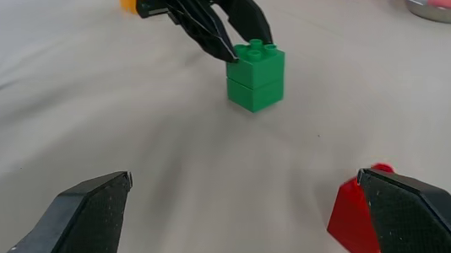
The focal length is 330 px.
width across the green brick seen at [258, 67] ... 2 inches
